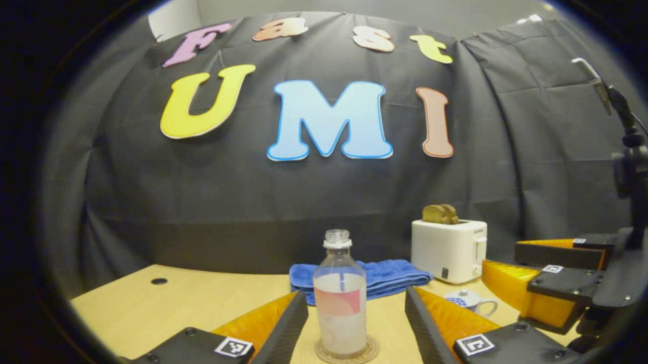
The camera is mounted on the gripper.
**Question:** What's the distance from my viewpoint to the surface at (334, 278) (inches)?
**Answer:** ~7.8 in

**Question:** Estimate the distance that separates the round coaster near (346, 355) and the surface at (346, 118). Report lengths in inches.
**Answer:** ~25.8 in

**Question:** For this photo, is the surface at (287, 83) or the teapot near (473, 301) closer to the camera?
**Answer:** the teapot near (473, 301)

